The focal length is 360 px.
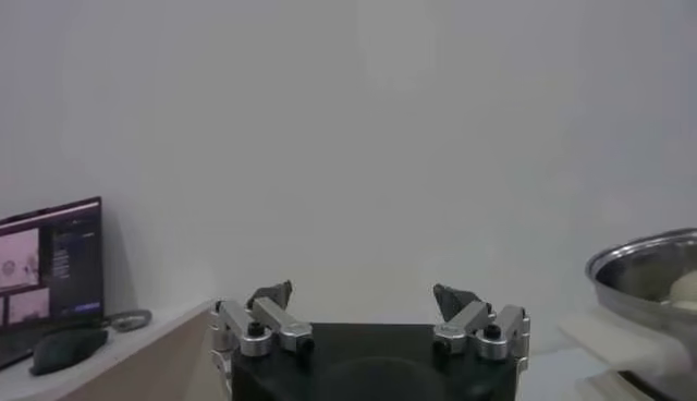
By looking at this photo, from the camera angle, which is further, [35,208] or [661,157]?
[35,208]

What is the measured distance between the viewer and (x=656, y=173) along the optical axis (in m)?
0.59

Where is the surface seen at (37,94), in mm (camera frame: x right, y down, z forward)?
(-681, -234, 772)

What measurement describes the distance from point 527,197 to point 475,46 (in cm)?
28.0

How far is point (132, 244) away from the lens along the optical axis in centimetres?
75.2

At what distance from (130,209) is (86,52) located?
343mm

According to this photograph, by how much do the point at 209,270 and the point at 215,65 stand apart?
0.41 meters

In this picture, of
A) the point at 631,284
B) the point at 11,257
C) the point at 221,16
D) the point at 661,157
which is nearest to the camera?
the point at 631,284

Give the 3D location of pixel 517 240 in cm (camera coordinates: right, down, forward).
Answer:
(29.6, 6.7, 63.0)

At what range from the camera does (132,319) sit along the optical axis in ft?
1.92

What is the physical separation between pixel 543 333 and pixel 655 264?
0.30 meters

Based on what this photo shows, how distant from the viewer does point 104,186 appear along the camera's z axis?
2.484 ft

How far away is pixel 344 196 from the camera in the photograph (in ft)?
2.21

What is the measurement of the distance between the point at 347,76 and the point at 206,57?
0.29m

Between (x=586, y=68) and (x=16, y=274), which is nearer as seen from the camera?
(x=586, y=68)

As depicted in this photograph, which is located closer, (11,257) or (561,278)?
(561,278)

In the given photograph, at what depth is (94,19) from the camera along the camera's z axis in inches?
29.16

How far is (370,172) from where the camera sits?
26.18 inches

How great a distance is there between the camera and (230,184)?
2.331 ft

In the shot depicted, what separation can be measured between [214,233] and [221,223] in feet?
0.09

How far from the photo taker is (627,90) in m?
0.59

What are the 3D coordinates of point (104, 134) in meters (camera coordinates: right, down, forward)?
(-0.521, -0.142, 0.751)

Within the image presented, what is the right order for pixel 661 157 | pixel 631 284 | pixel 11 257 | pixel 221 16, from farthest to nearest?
pixel 11 257, pixel 221 16, pixel 661 157, pixel 631 284
